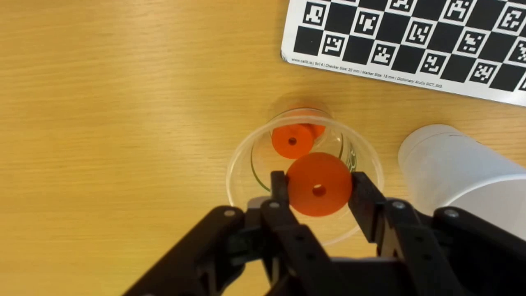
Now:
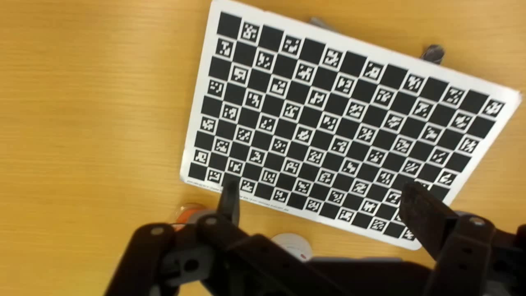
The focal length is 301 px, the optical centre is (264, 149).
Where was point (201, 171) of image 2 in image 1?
[314, 40]
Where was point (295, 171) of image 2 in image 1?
[462, 16]
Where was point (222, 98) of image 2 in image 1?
out of view
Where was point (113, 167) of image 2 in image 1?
[184, 55]
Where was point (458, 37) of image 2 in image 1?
out of view
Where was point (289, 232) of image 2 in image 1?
[435, 124]
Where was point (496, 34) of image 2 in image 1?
out of view
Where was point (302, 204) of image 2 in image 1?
[465, 73]
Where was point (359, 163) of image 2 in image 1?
out of view
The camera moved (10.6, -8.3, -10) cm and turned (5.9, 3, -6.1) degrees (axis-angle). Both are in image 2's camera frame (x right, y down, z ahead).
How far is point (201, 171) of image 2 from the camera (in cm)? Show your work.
Same point in image 1: (314, 40)
Lens distortion: small
Without the rotation = (314, 40) rotated by (-5.9, -3, 6.1) degrees = (306, 79)
Disparity in x = 306 - 201 = 105 px
Pixels from centre = 306 - 264 = 42 px
Depth = (focal length × move right - pixels from centre × move ahead) / disparity = (301 × 10.6 - 42 × (-10)) / 105 = (3190.6 - (-420)) / 105 = 3610.6 / 105 = 34.4 cm
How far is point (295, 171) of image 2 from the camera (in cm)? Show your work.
Same point in image 1: (462, 16)
Lens distortion: small
Without the rotation = (462, 16) rotated by (-5.9, -3, 6.1) degrees = (444, 74)
Disparity in x = 444 - 295 = 149 px
Pixels from centre = 444 - 264 = 180 px
Depth = (focal length × move right - pixels from centre × move ahead) / disparity = (301 × 10.6 - 180 × (-10)) / 149 = (3190.6 - (-1800)) / 149 = 4990.6 / 149 = 33.5 cm
